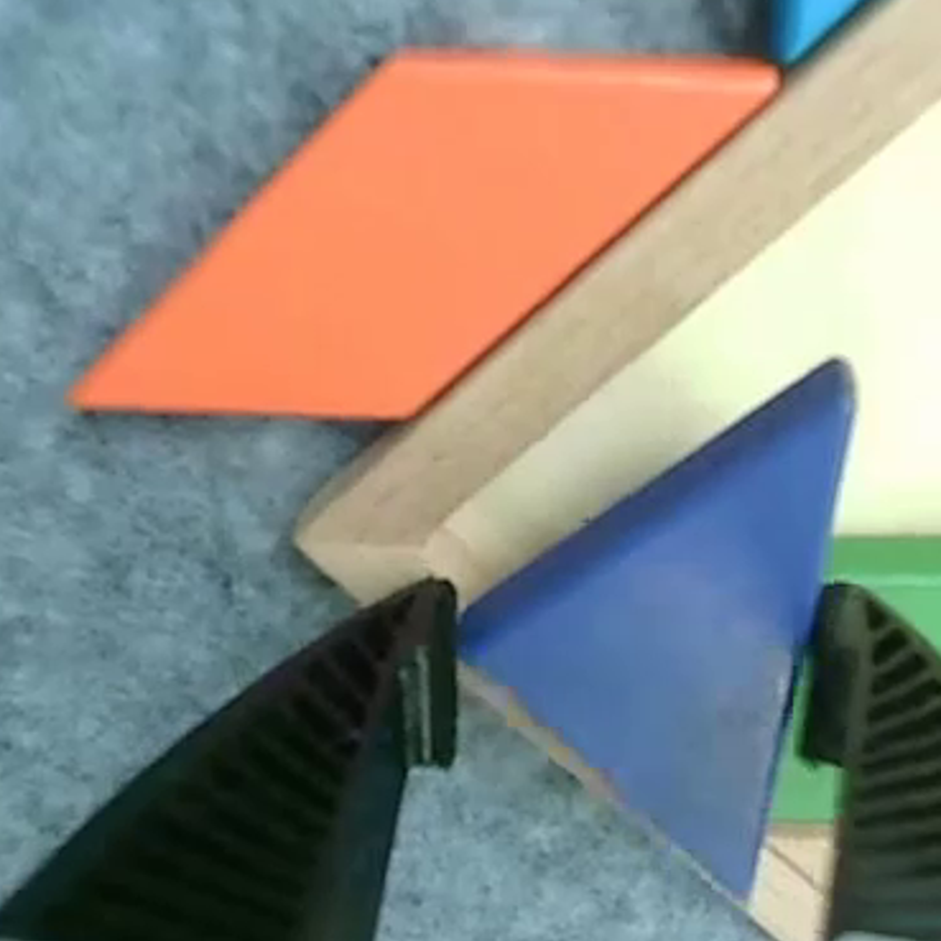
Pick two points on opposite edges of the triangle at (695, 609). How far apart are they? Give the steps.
True span ≈ 2.8 cm
Edge pixels: (522, 568), (810, 636)
Apparent span = √((810 - 522)² + (636 - 568)²) = 296 px
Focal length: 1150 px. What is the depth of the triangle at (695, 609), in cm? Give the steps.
Distance from the camera = focal length × true span / apparent span = 1150 × 2.8 / 296 = 10.9 cm
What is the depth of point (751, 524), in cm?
10.3
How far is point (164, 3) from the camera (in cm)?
10.6
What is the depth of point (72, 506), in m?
0.130
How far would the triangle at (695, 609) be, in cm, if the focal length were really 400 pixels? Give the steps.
Distance from the camera = focal length × true span / apparent span = 400 × 2.8 / 296 = 3.8 cm
